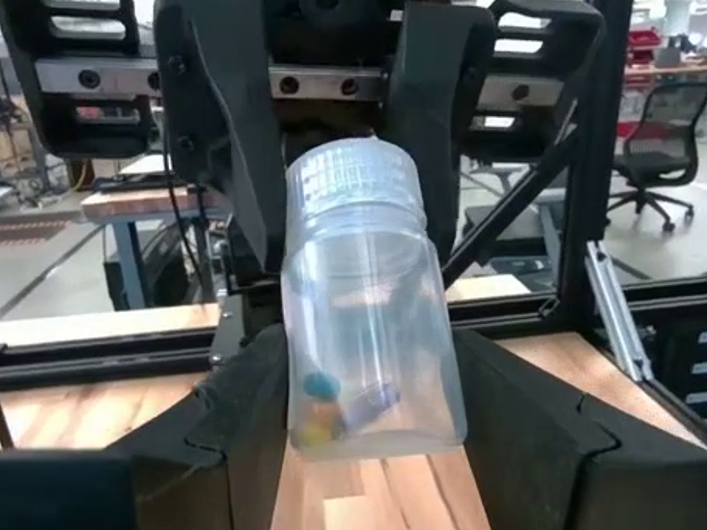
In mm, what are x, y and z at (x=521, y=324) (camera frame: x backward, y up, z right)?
(-591, -69, 195)

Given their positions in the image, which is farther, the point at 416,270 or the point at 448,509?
the point at 448,509

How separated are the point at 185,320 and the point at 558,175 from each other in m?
0.488

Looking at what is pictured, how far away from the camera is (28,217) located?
4.457m

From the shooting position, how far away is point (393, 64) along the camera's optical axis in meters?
0.153

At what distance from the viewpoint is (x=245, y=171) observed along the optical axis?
0.416 feet

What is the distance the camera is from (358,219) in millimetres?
108

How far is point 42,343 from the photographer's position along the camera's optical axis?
1.938 ft

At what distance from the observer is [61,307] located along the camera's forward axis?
2671mm

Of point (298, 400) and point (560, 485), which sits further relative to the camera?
point (298, 400)

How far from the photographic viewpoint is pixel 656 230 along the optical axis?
3350 millimetres

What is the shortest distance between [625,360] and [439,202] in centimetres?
47.0

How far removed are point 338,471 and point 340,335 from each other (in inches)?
13.62

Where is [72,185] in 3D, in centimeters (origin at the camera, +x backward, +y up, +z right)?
(-513.5, 83.9, -295.8)

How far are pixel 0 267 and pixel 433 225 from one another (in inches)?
155.21

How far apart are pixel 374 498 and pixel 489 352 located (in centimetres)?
33.1

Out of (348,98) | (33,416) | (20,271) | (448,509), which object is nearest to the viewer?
(348,98)

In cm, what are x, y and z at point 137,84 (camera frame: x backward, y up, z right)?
(-16.2, 6.0, -7.1)

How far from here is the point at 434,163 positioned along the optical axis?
0.139 m

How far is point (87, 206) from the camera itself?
1453 millimetres

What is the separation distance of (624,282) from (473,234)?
248 millimetres

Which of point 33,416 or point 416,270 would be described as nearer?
point 416,270

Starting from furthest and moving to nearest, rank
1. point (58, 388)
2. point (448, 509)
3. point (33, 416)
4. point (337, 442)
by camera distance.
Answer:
point (58, 388), point (33, 416), point (448, 509), point (337, 442)
